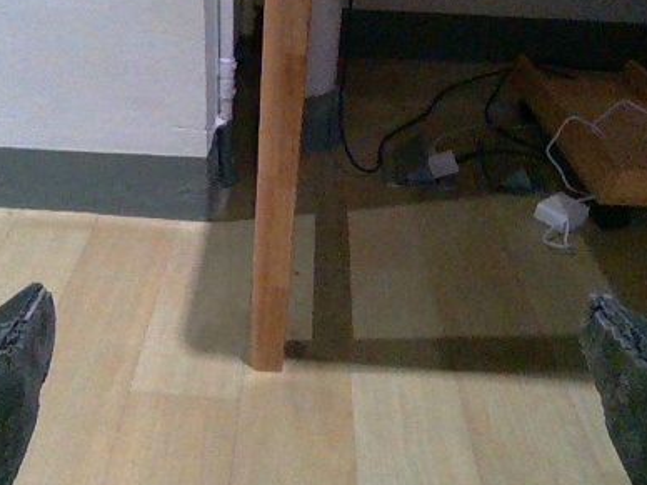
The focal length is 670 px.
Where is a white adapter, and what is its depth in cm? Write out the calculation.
Pixel: (564, 214)
Edges: (541, 201), (582, 223)
Size in pixels = √((582 − 541)² + (223 − 201)²) = 47 px
Physical size ≈ 6.8 cm
Depth = focal length × physical size ÷ size in pixels = 670 × 6.8 ÷ 47 = 96.9 cm
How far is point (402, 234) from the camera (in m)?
1.006
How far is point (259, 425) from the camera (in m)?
0.701
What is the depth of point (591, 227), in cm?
104.4
